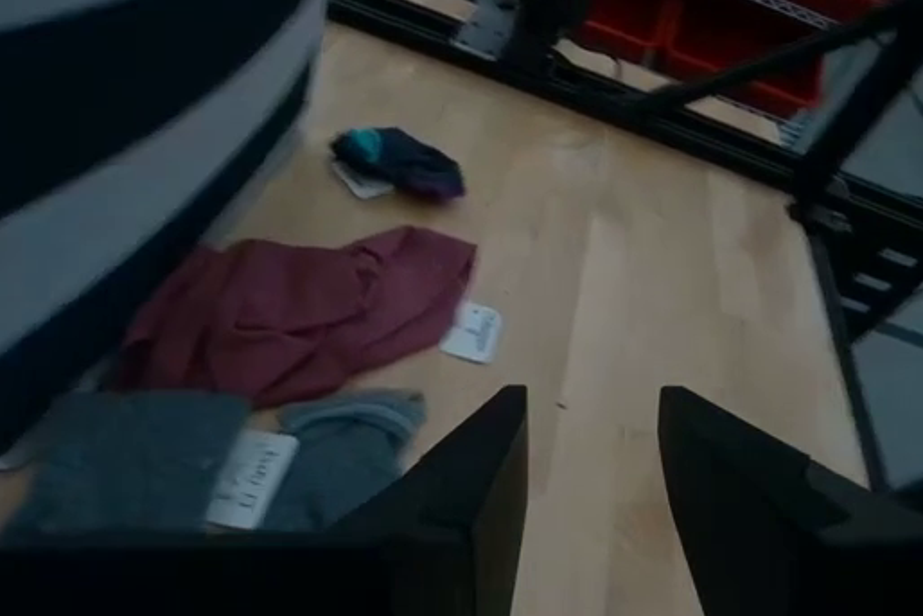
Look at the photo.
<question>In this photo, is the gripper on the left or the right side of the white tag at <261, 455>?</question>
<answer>Right.</answer>
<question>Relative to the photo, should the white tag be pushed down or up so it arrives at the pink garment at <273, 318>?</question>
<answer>Up.</answer>
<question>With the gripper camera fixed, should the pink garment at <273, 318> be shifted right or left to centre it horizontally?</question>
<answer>Right.</answer>
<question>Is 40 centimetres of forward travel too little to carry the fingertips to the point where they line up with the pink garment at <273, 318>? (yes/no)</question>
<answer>No.</answer>
